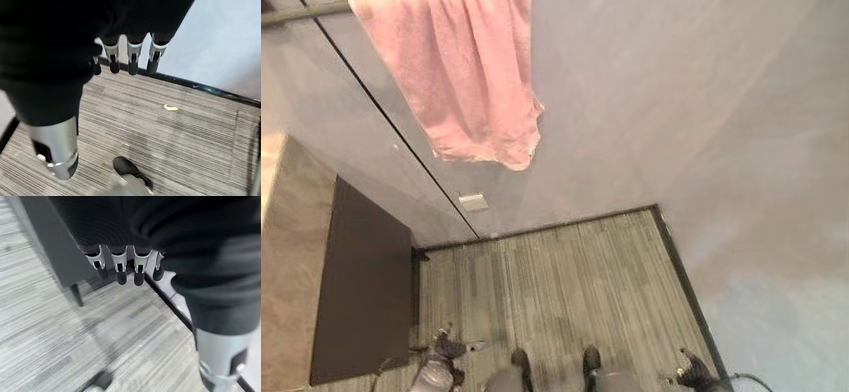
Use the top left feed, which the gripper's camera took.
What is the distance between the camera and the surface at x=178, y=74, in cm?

72

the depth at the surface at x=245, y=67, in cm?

58

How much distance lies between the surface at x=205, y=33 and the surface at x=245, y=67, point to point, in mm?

266

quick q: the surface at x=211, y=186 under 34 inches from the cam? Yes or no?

yes

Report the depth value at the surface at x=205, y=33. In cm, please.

50

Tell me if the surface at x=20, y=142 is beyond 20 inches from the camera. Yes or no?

yes

